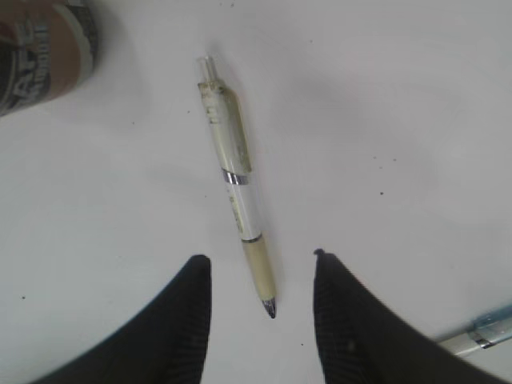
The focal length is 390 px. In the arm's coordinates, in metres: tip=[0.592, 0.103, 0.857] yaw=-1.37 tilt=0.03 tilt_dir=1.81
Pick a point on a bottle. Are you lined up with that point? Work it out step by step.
Bottle: at (49, 36)
Spot straight below the gripper: (268, 176)
Gap right in the image ≈ -0.078 m
Gap up in the image ≈ 0.069 m
Image right, in the arm's axes = (cos(yaw), sin(yaw)) = (cos(-1.37), sin(-1.37)) = (0.199, -0.980)
Image up, in the arm's axes = (-sin(yaw), cos(yaw)) = (0.980, 0.199)
Move = gap right × image right + gap up × image up = -0.078 × (0.199, -0.980) + 0.069 × (0.980, 0.199) = (0.052, 0.090) m
Goal = tip + move = (0.592, 0.103) + (0.052, 0.090) = (0.644, 0.193) m
Length of the move = √(0.052² + 0.090²) = 0.104 m
Lined up (within 0.02 m)? 0.104 ≥ 0.02, so no
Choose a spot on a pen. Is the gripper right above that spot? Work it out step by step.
Pen: at (219, 99)
Spot straight below the gripper: (268, 176)
Gap right in the image ≈ -0.023 m
Gap up in the image ≈ 0.041 m
Image right, in the arm's axes = (cos(yaw), sin(yaw)) = (cos(-1.37), sin(-1.37)) = (0.199, -0.980)
Image up, in the arm's axes = (-sin(yaw), cos(yaw)) = (0.980, 0.199)
Move = gap right × image right + gap up × image up = -0.023 × (0.199, -0.980) + 0.041 × (0.980, 0.199) = (0.036, 0.031) m
Goal = tip + move = (0.592, 0.103) + (0.036, 0.031) = (0.628, 0.134) m
Length of the move = √(0.036² + 0.031²) = 0.048 m
Lined up (within 0.02 m)? 0.048 ≥ 0.02, so no
